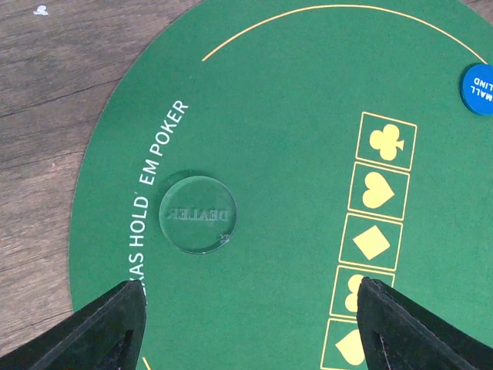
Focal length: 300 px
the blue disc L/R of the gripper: right
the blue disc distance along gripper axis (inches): 8.9
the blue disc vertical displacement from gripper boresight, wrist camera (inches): up 1.5
